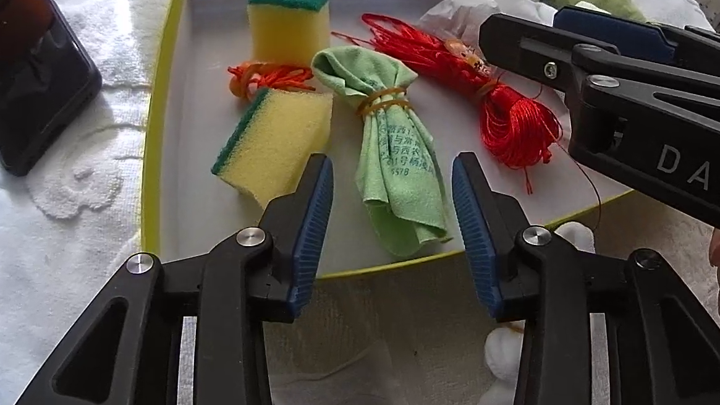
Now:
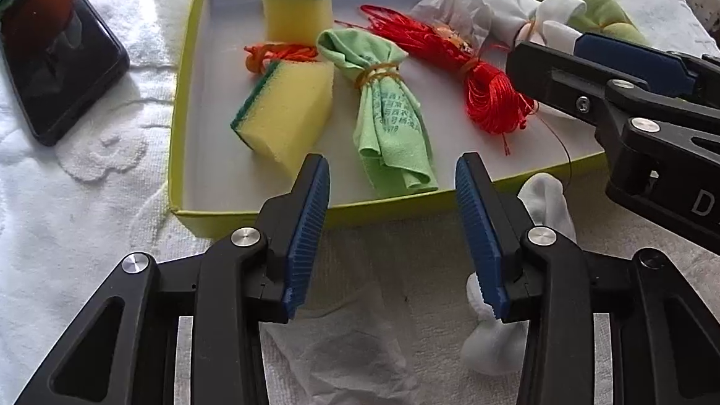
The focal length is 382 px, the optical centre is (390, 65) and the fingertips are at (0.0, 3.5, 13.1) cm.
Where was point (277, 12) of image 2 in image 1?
[265, 27]
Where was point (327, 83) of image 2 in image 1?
[325, 119]
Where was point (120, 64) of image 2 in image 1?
[92, 84]
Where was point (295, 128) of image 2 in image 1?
[286, 176]
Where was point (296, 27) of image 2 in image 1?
[288, 45]
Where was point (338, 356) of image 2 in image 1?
out of view
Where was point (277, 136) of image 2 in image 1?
[266, 184]
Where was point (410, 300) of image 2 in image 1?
[420, 355]
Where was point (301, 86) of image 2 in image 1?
[293, 124]
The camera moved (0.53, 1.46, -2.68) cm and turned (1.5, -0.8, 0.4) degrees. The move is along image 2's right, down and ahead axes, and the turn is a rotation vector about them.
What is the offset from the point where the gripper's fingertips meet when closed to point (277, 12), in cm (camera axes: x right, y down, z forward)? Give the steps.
Match in image 1: (265, 27)
Lens distortion: small
With the camera's turn undone = (265, 27) rotated by (-1.5, 0.8, -0.4) degrees = (271, 38)
Shift in y = 38 - 12 = 26 px
Pixels from centre = 38 - 65 = -27 px
Depth = (focal length × move down - pixels from centre × move ahead) / shift = (382 × 1.46 - (-27) × (-2.68)) / 26 = (557.72 - 72.36) / 26 = 485.36 / 26 = 18.7 cm
Right of the camera ≈ -5.7 cm
Down from the camera ≈ -2.7 cm
From the fingertips = (right, down, depth) - fingertips = (-5.7, -2.7, 18.7) - (0.0, 3.5, 13.1) = (-5.7, -6.2, 5.6) cm
Is that point where the fingertips would close? no
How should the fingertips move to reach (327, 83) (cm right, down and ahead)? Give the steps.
Match in image 1: (325, 119)
Lens distortion: small
With the camera's turn undone = (325, 119) rotated by (-1.5, 0.8, -0.4) degrees = (331, 130)
Shift in y = 130 - 83 = 47 px
Pixels from centre = 130 - 65 = 65 px
Depth = (focal length × move down - pixels from centre × move ahead) / shift = (382 × 1.46 - 65 × (-2.68)) / 47 = (557.72 - (-174.2)) / 47 = 731.92 / 47 = 15.6 cm
Right of the camera = (x - centre x) × depth / focal length = (327 - 390) × 15.6 / 382 = -2.6 cm
Down from the camera = (y - centre y) × depth / focal length = (83 - 65) × 15.6 / 382 = 0.7 cm
From the fingertips = (right, down, depth) - fingertips = (-2.6, 0.7, 15.6) - (0.0, 3.5, 13.1) = (-2.6, -2.8, 2.5) cm
Is that point where the fingertips would close? no
